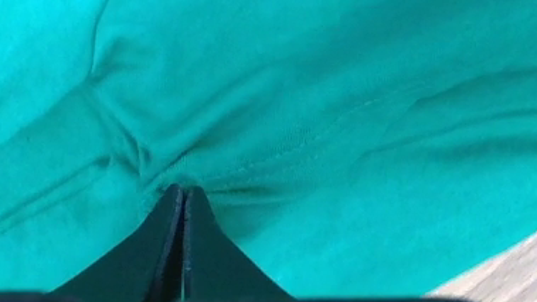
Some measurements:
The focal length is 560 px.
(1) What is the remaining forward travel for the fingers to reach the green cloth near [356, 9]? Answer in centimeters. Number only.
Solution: 4.2
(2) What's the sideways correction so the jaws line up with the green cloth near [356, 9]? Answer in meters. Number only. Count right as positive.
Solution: +0.047
